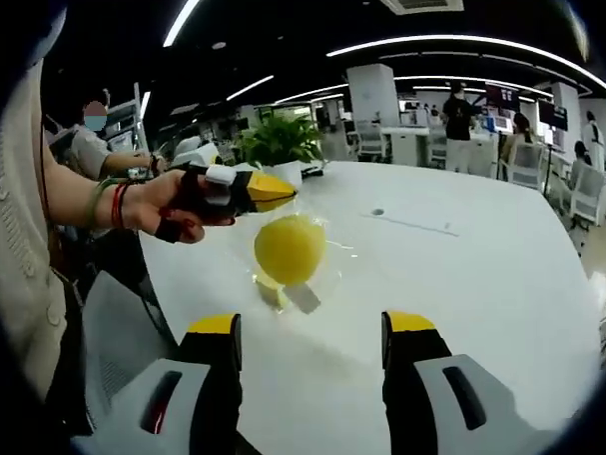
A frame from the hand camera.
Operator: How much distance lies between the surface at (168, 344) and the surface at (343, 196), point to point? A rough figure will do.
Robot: ~711 millimeters
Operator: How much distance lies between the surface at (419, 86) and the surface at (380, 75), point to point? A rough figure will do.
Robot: ~1220 millimeters
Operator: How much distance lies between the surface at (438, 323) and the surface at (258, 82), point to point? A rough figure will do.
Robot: ~6073 millimeters
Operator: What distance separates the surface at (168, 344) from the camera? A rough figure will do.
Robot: I'd say 300 millimeters.
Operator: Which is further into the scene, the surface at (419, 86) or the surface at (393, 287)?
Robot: The surface at (419, 86) is the more distant one.
